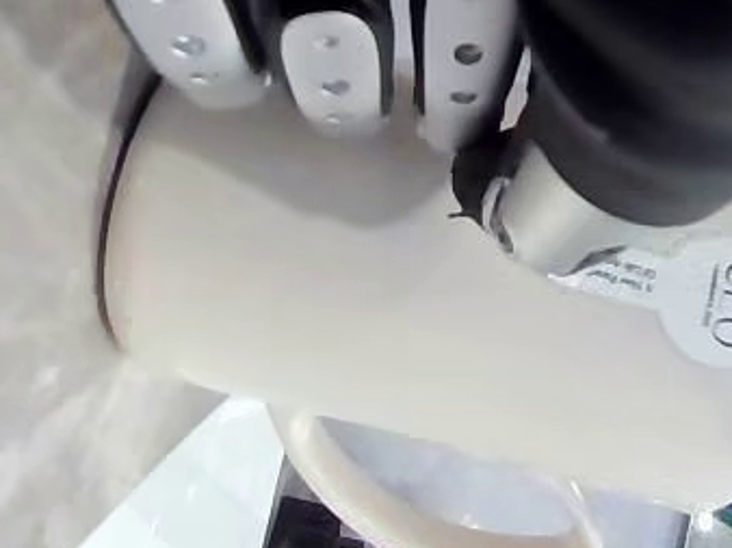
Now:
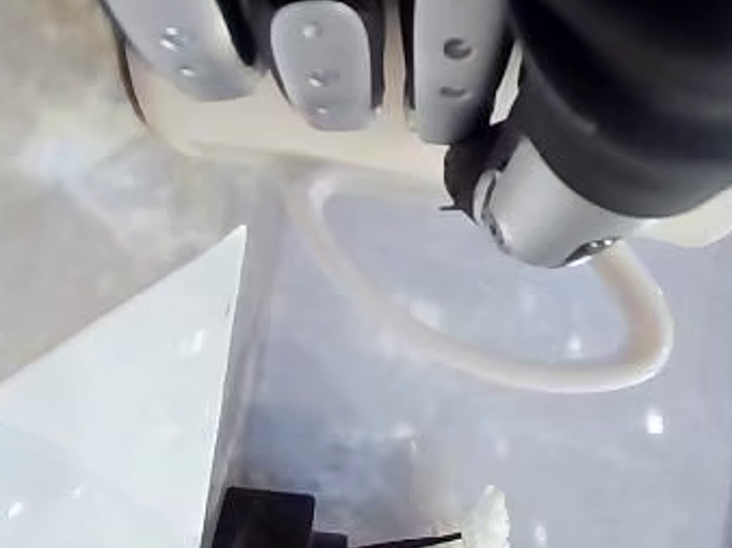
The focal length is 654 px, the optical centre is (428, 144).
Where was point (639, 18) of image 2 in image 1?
on the gripper
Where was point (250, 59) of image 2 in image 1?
on the gripper
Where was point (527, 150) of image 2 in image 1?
on the gripper
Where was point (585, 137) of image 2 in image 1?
on the gripper
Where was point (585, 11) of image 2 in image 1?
on the gripper
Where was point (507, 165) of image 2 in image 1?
on the gripper
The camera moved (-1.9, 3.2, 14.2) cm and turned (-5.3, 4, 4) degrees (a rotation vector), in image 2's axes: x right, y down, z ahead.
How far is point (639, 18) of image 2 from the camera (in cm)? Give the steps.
Match in image 1: it moves with the camera, so can't triangulate
Estimated depth: about 6.4 cm
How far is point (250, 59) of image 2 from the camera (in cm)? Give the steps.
Match in image 1: it moves with the camera, so can't triangulate
Estimated depth: about 11.3 cm
